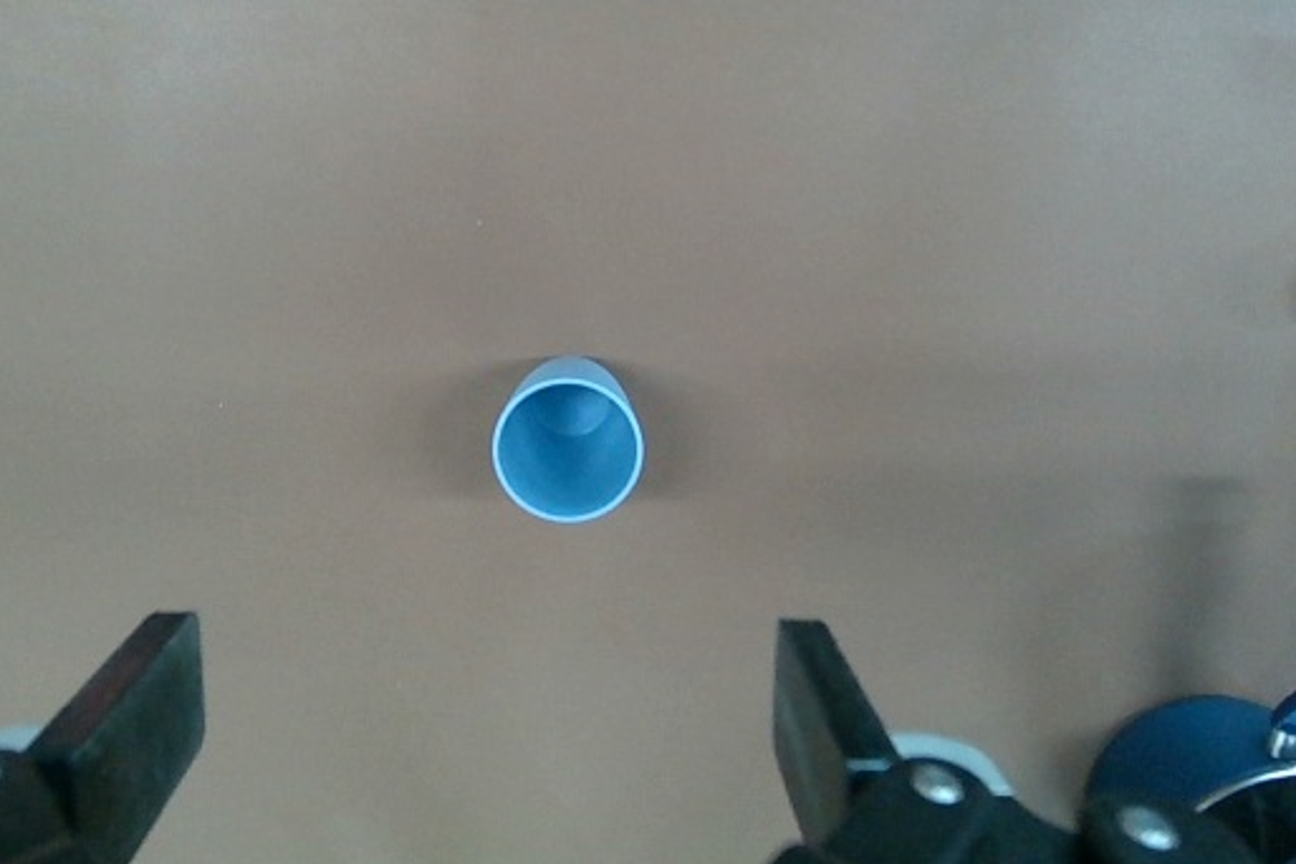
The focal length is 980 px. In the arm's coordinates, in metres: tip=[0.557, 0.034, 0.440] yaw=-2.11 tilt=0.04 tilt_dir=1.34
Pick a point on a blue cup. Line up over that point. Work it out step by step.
Blue cup: pixel (569, 445)
Where the gripper would land: (566, 291)
Gap right in the image ≈ 0.002 m
Gap up in the image ≈ -0.091 m
Image right, in the arm's axes = (cos(yaw), sin(yaw)) = (cos(-2.11), sin(-2.11)) = (-0.513, -0.858)
Image up, in the arm's axes = (-sin(yaw), cos(yaw)) = (0.858, -0.513)
Move = gap right * image right + gap up * image up = 0.002 * (-0.513, -0.858) + (-0.091) * (0.858, -0.513) = (-0.079, 0.045) m
New position = tip + move = (0.557, 0.034) + (-0.079, 0.045) = (0.478, 0.079) m
Length of the move = sqrt((-0.079)^2 + 0.045^2) = 0.091 m
Lined up already (within 0.02 m)? 0.091 >= 0.02, so no
